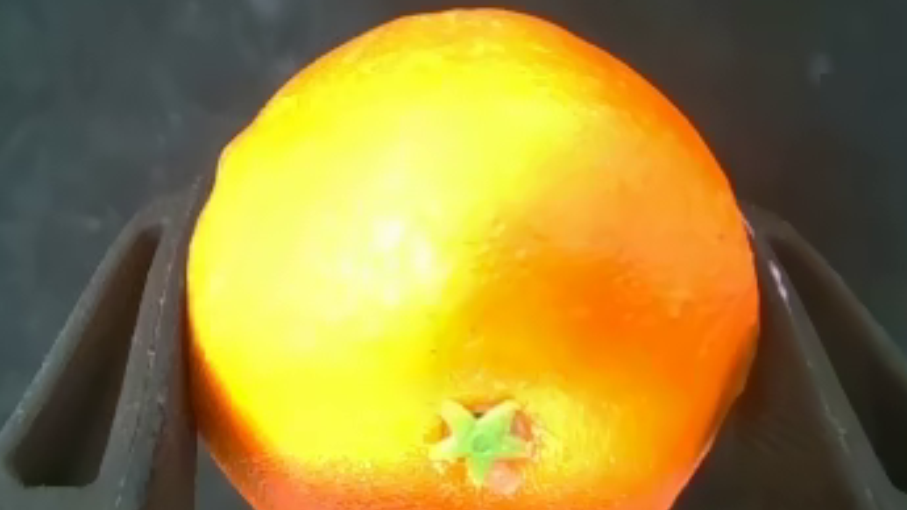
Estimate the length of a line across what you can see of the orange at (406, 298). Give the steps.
True size ~ 6.8 cm
Endpoints: (187, 298), (755, 298)
Size in the image = 755 - 187 = 568 px
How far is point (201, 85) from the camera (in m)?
0.173
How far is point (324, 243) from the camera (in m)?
0.092
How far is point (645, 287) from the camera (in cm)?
9.2
